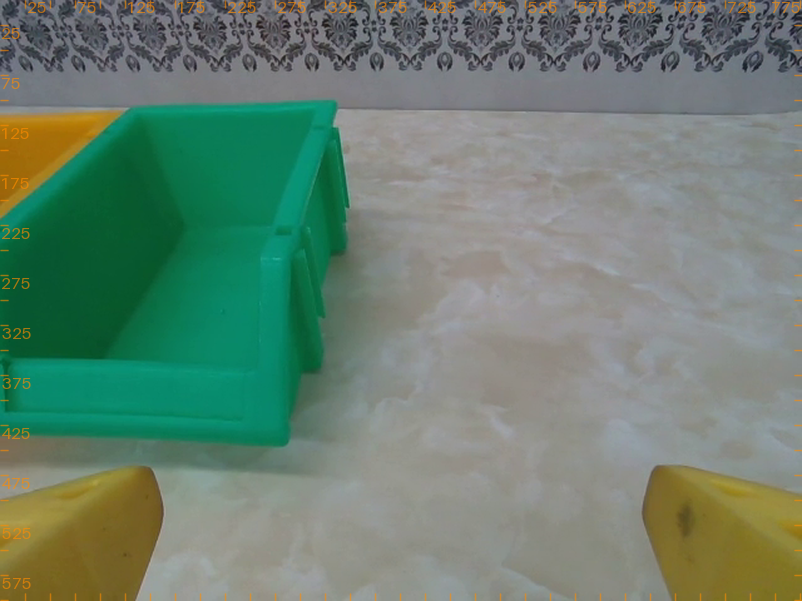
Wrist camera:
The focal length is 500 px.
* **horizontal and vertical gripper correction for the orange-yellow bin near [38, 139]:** Left by 8.2 inches, then up by 1.4 inches
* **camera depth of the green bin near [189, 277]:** 11.2 inches
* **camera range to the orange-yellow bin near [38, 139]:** 11.1 inches
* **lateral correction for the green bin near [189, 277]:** Left by 4.8 inches
